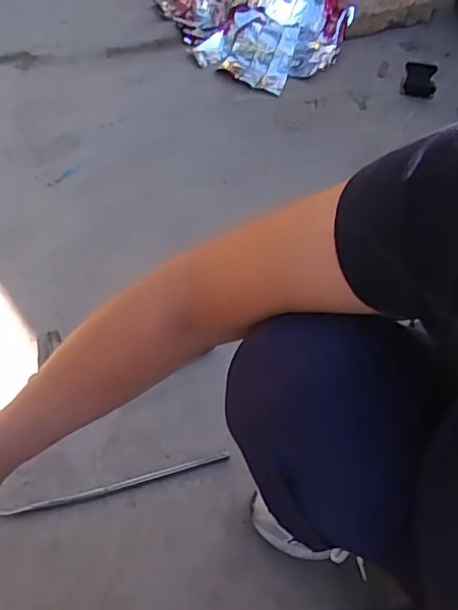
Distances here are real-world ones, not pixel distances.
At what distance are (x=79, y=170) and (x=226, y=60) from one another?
18.46 inches

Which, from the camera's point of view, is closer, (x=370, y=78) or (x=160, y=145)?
(x=160, y=145)

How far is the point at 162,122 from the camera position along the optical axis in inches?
44.60

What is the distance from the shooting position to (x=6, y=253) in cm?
87.8

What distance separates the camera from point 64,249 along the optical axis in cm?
87.8

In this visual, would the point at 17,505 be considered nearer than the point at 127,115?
Yes

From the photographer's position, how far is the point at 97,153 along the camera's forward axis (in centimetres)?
107.2

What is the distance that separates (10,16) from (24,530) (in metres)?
1.262

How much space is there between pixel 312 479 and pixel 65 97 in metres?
1.145

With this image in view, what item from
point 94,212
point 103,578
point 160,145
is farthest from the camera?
point 160,145

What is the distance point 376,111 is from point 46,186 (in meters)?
0.682

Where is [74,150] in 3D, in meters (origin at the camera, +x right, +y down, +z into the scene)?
(-0.285, -0.284, 1.070)

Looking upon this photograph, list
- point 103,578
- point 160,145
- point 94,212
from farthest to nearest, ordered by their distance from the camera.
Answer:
point 160,145, point 94,212, point 103,578

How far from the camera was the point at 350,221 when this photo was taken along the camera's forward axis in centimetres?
29.6

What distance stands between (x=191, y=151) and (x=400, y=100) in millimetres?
467

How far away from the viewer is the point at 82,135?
1.112 meters

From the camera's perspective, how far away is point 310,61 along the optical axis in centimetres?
130.2

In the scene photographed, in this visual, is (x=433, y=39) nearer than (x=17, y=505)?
No

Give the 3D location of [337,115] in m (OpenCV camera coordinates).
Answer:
(0.224, -0.391, 1.197)

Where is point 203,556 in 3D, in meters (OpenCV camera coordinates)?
(-0.032, 0.307, 0.671)

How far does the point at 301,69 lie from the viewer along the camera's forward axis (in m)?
1.286

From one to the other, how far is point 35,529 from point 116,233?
0.472m

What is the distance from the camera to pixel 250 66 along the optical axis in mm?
1263
